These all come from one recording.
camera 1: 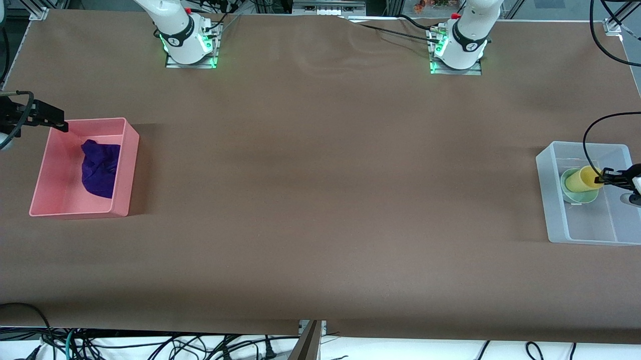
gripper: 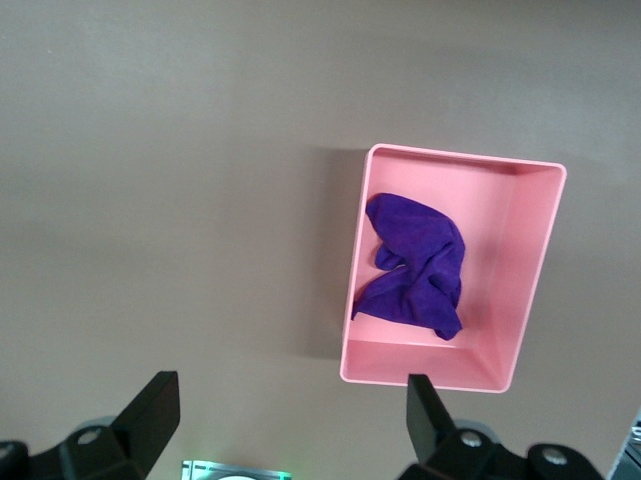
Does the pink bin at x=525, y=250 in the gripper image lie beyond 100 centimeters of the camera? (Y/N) N
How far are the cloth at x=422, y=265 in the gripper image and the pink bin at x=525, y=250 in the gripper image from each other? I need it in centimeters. About 14.1 centimeters apart.
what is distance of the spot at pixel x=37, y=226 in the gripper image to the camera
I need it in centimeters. It's about 57.1 centimeters away.
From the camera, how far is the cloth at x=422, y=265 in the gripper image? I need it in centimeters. Around 54.3 centimeters.
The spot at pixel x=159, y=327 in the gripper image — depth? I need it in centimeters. Looks like 61.8 centimeters.
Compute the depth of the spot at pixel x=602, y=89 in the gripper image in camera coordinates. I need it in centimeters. It's 53.2 centimeters away.
